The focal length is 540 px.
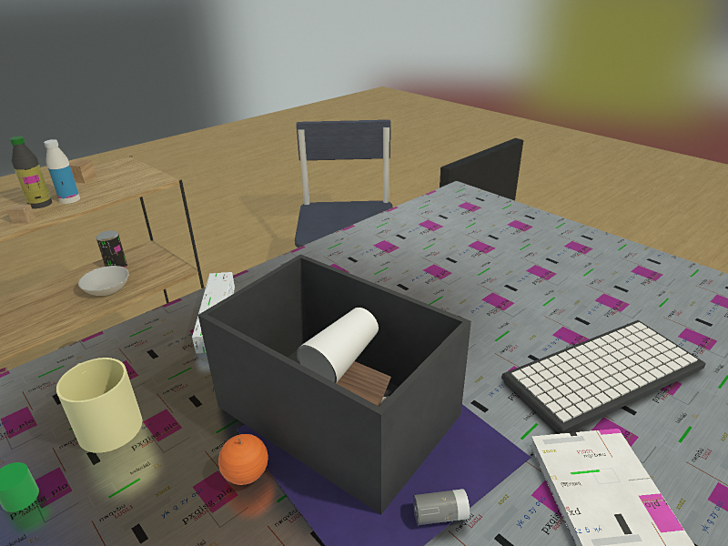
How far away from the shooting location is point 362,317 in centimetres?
73.5

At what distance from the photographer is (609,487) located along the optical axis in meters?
0.660

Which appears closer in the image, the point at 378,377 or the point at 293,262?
the point at 378,377

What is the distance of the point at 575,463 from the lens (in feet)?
2.265

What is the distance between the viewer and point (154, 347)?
0.931m

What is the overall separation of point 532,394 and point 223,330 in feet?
1.503

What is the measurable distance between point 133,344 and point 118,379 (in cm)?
17.0

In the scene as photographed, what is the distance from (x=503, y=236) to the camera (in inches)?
49.44

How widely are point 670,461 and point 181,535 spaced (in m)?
0.628

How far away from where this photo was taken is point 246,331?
79.1cm

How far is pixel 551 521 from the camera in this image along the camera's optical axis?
641 millimetres

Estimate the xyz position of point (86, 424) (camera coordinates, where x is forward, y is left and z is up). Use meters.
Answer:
(0.710, 0.366, -0.200)

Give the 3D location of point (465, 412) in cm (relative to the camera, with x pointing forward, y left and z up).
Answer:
(78.7, -14.9, -20.5)

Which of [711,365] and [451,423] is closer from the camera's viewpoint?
[451,423]

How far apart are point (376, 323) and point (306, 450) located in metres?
0.191

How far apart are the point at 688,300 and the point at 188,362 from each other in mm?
923

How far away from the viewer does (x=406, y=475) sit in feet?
2.223

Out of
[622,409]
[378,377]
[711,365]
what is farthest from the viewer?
[711,365]

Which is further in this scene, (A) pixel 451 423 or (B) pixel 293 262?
(B) pixel 293 262

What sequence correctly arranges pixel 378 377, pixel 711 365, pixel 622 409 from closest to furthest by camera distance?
pixel 378 377 → pixel 622 409 → pixel 711 365

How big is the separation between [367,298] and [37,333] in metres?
1.137

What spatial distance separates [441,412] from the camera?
2.338 ft

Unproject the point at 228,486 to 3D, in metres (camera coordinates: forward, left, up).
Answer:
(0.690, 0.173, -0.274)
